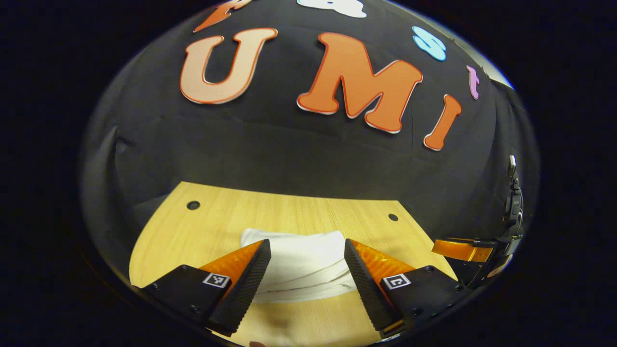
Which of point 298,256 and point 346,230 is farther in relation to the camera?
point 346,230

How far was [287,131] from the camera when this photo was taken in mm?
431

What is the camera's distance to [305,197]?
25.46 inches

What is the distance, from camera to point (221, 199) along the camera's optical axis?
1.799 feet

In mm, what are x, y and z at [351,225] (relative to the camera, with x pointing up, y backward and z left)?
(-212, -559, -168)

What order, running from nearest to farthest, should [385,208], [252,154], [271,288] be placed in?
[271,288] < [252,154] < [385,208]

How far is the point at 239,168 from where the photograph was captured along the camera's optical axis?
1.620 feet

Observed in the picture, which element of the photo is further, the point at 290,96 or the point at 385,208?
the point at 385,208

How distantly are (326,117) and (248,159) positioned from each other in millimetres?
285

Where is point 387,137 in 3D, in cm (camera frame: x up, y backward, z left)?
(16.1, -47.6, -27.7)

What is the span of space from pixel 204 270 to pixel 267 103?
0.42 metres

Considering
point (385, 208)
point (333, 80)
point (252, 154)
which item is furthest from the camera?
point (385, 208)

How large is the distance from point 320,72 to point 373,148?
340mm

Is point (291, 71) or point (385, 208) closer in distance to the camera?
point (291, 71)

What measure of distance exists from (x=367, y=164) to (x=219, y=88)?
57.4 cm

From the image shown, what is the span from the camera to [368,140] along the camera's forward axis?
0.48 meters

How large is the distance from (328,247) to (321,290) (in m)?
0.15

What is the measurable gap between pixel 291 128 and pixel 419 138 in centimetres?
48.9

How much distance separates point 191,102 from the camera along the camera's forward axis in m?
0.31

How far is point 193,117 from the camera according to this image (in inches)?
13.33

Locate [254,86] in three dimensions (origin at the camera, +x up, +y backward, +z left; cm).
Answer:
(27.2, -32.3, 14.3)

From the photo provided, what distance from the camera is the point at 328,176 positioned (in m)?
0.57

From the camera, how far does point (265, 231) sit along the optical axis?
451mm
